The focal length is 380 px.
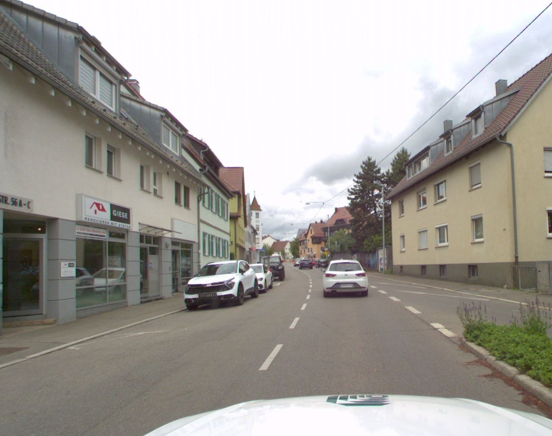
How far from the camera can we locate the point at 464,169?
19843mm

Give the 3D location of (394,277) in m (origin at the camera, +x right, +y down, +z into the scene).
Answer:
(9.32, 4.55, 28.12)

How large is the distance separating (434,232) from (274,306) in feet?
50.9

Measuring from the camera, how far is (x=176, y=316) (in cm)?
1223

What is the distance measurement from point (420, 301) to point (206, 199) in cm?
1676

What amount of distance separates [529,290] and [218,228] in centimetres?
2033

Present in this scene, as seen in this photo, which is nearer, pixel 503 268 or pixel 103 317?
pixel 103 317

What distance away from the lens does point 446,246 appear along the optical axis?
2182 cm

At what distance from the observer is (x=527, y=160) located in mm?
15804

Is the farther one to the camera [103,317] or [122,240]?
[122,240]

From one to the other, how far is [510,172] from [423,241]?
1066cm

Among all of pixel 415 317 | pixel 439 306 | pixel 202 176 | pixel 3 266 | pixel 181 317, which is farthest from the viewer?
pixel 202 176

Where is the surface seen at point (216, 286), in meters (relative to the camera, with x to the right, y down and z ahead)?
(-1.87, 2.28, 13.14)

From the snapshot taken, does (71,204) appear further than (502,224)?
No

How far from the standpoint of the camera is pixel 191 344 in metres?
7.35

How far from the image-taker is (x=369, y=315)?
9.35m

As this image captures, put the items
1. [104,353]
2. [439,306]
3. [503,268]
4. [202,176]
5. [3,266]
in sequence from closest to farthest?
[104,353] < [3,266] < [439,306] < [503,268] < [202,176]

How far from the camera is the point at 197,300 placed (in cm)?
1310

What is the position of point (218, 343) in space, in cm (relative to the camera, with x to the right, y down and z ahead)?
(-101, 231, 723)

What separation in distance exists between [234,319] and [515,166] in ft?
46.5

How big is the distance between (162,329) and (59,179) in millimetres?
5297

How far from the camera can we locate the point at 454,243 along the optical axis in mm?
20798

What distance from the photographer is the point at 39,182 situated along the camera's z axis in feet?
37.2
